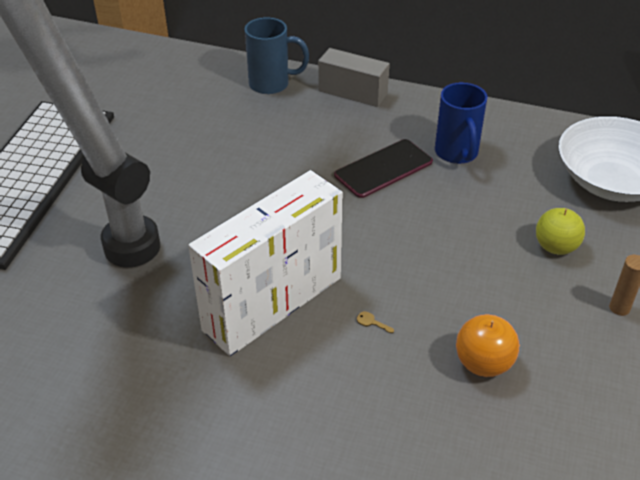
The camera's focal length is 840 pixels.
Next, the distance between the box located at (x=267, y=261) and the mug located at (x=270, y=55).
1.7 ft
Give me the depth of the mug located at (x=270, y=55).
4.6 ft
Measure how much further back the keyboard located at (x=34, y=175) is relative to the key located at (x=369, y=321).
0.6 ft
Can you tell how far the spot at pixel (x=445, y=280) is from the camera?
3.7 ft
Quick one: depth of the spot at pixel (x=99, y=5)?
8.4 ft
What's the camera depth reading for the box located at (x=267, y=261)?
3.2 ft
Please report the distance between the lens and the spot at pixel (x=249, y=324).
3.4 ft
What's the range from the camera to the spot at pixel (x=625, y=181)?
4.2 ft
